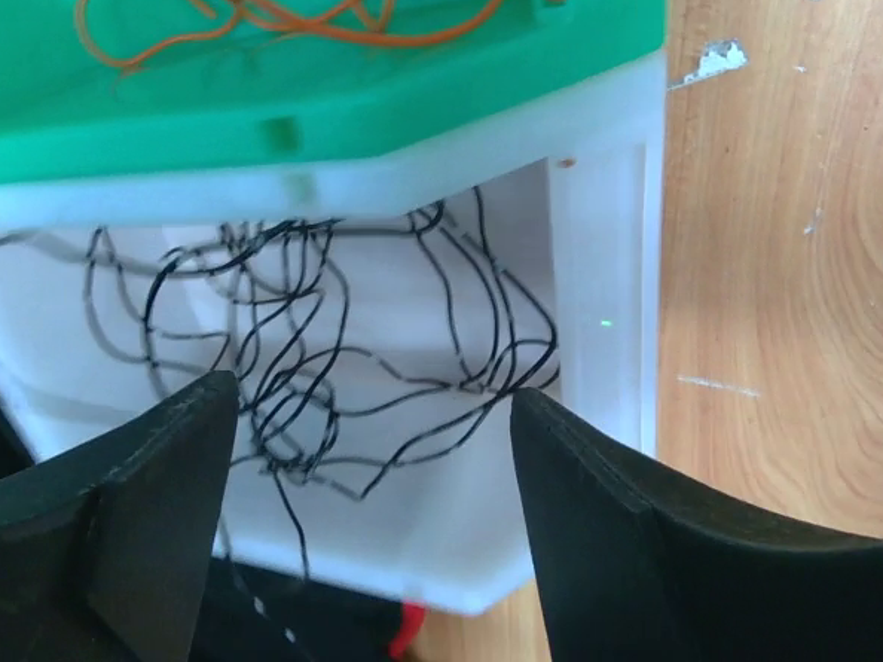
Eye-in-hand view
### For someone being photographed and looking back at this camera, is the white bin seen at x=604, y=320 on their right or left? Answer in JSON.
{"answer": "left"}

### Which way should the wrist camera pan, left or right, to bring the green bin seen at x=179, y=112 to the middle of the image? Answer in JSON.
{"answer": "left"}

### Suppose the white bin seen at x=604, y=320 gets nudged to the left in the picture; would it end up more centred? Answer in JSON.
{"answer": "yes"}

### To slide the green bin seen at x=179, y=112 to the nearest side edge of the photo, which way should it move, right or left? Answer in JSON.
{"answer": "left"}

